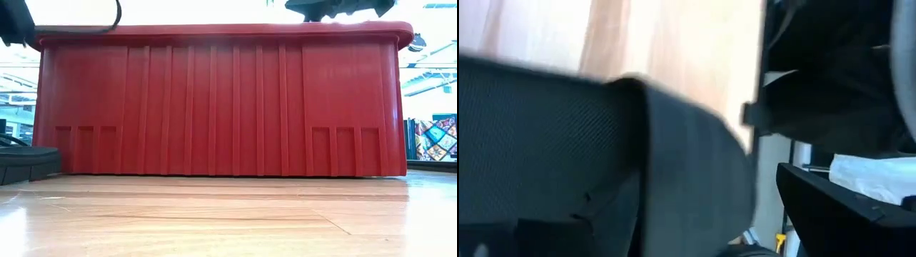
Q: The black slide at (602,164): offset from the fingertips, in the hand frame, in inches? Round it.
A: left by 2 inches, up by 0 inches and back by 0 inches
